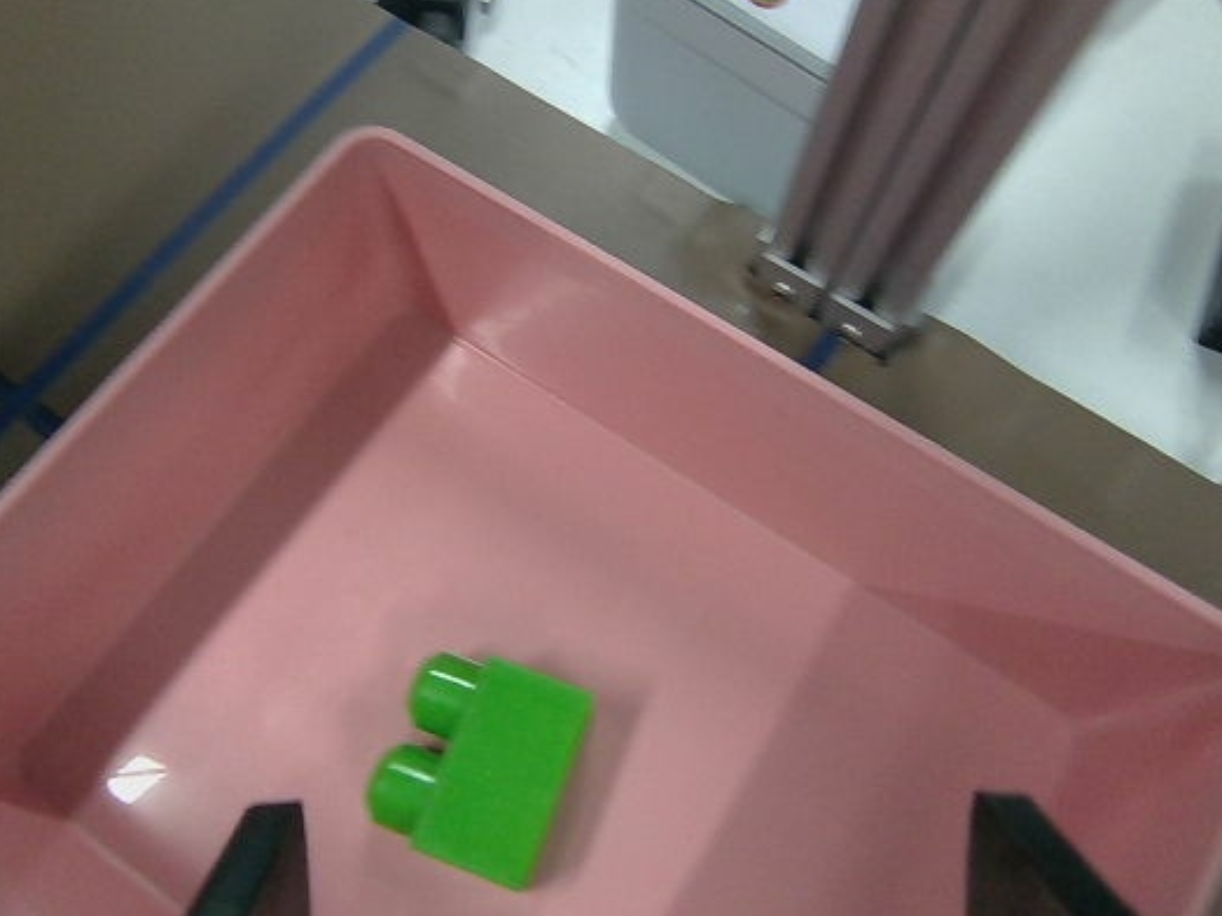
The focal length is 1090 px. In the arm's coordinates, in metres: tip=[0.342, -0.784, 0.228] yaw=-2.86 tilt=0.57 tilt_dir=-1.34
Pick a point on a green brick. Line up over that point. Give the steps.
Green brick: pixel (482, 767)
Where the gripper would land: (575, 905)
Error right in the picture ≈ -0.028 m
Error up in the picture ≈ 0.038 m
Picture right, in the arm's axes = (cos(yaw), sin(yaw)) = (cos(-2.86), sin(-2.86)) = (-0.961, -0.278)
Picture up, in the arm's axes = (-sin(yaw), cos(yaw)) = (0.278, -0.961)
Move = error right * picture right + error up * picture up = -0.028 * (-0.961, -0.278) + 0.038 * (0.278, -0.961) = (0.037, -0.029) m
New position = tip + move = (0.342, -0.784) + (0.037, -0.029) = (0.379, -0.813) m
Distance to move = sqrt(0.037^2 + (-0.029)^2) = 0.047 m
Lined up to begin with (within 0.02 m)? 0.047 >= 0.02, so no
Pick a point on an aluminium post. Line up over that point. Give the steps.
Aluminium post: pixel (968, 82)
Where the gripper would land: (575, 905)
Error right in the picture ≈ 0.108 m
Error up in the picture ≈ 0.200 m
Picture right, in the arm's axes = (cos(yaw), sin(yaw)) = (cos(-2.86), sin(-2.86)) = (-0.961, -0.278)
Picture up, in the arm's axes = (-sin(yaw), cos(yaw)) = (0.278, -0.961)
Move = error right * picture right + error up * picture up = 0.108 * (-0.961, -0.278) + 0.200 * (0.278, -0.961) = (-0.048, -0.222) m
New position = tip + move = (0.342, -0.784) + (-0.048, -0.222) = (0.294, -1.006) m
Distance to move = sqrt((-0.048)^2 + (-0.222)^2) = 0.227 m
Lined up to begin with (within 0.02 m)? 0.227 >= 0.02, so no
